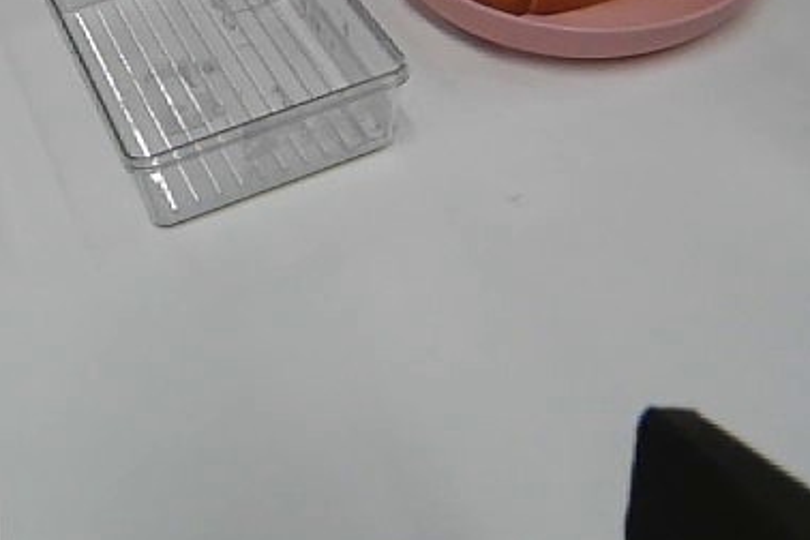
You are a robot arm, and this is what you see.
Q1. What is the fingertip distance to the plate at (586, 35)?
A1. approximately 43.4 cm

